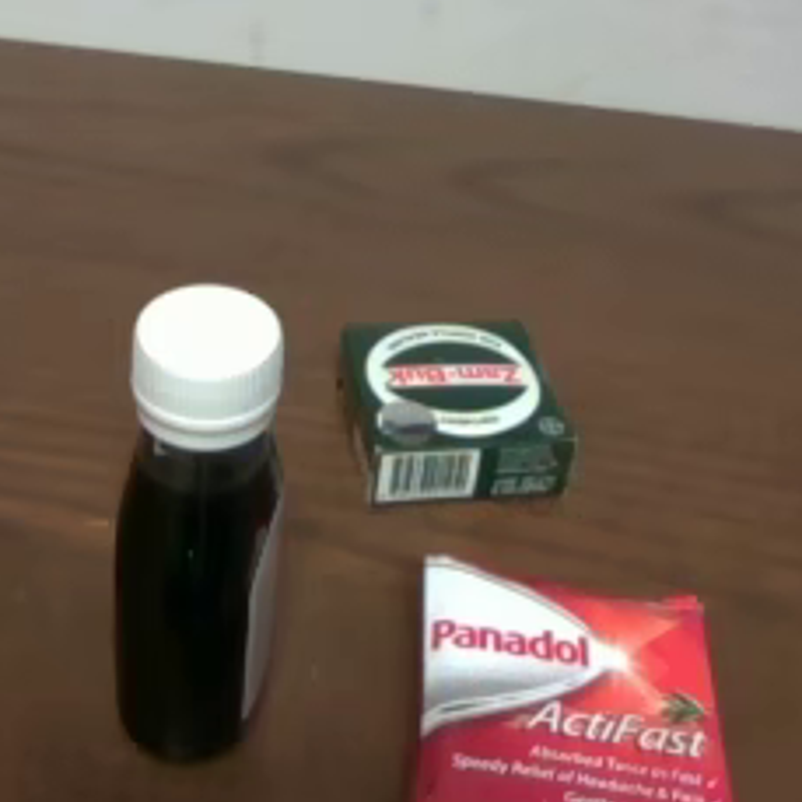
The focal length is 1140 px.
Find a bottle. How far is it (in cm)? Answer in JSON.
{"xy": [201, 502], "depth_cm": 22.8}
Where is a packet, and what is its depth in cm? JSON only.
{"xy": [576, 793], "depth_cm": 23.3}
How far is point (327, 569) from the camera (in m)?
0.322
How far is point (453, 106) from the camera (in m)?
0.600
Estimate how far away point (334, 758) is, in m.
0.272
